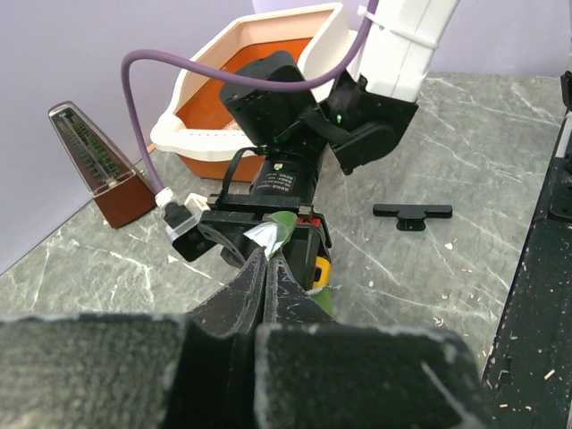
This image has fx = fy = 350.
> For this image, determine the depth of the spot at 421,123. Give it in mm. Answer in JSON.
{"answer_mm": 601}
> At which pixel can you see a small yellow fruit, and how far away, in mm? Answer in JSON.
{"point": null, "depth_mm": null}
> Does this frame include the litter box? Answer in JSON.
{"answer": true}
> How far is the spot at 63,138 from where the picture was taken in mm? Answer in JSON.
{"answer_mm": 523}
